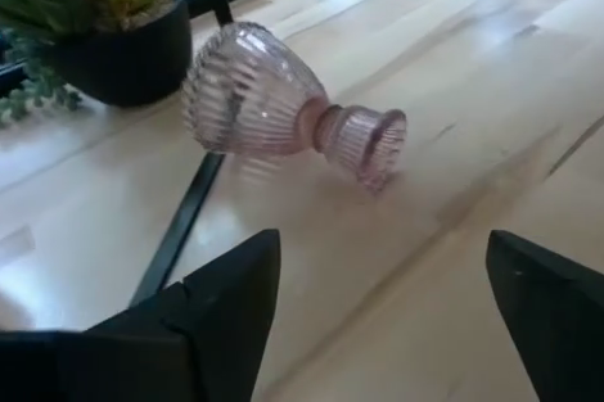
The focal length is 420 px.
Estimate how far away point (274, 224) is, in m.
0.190
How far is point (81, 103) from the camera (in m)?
0.312
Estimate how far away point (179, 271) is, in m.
0.179
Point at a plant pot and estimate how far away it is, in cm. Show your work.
Pixel: (120, 49)
Edge pixels: (69, 83), (191, 43)
Span in pixels = sqrt((191 - 69)**2 + (83 - 43)**2) = 128 px
True span ~ 8.3 cm
Distance from the camera = focal length * true span / span in pixels = 420 * 8.3 / 128 = 27.2 cm
